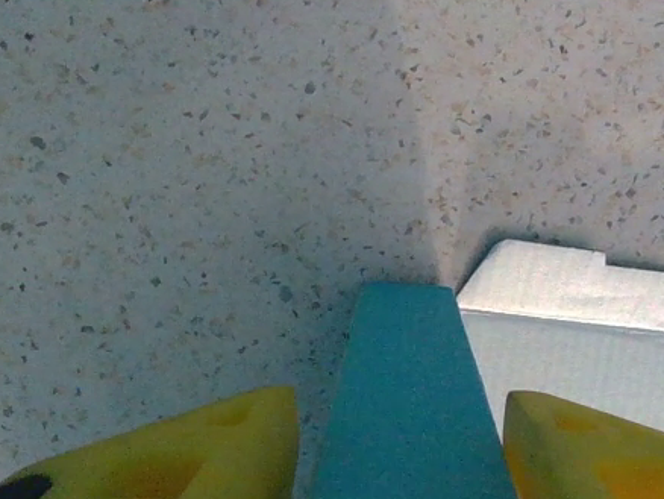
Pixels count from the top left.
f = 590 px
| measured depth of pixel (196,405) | 19 cm. |
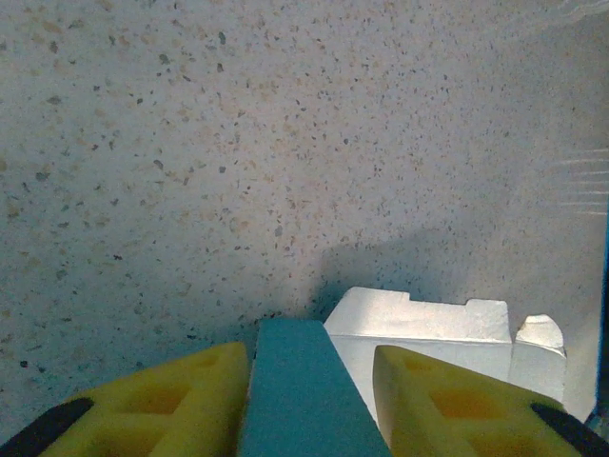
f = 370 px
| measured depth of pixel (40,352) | 12 cm. |
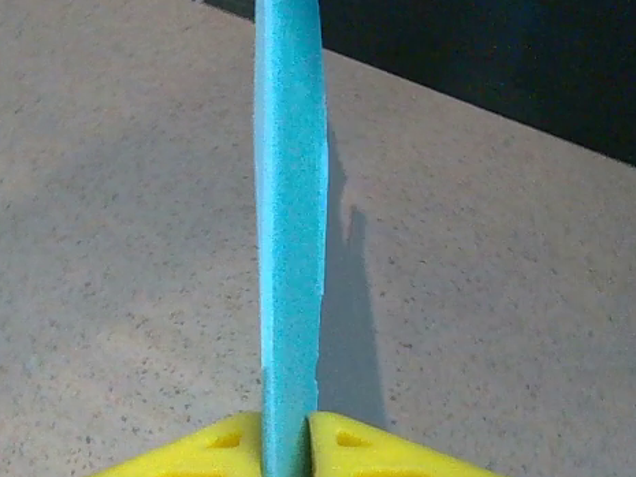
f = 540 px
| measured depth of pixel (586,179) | 55 cm. |
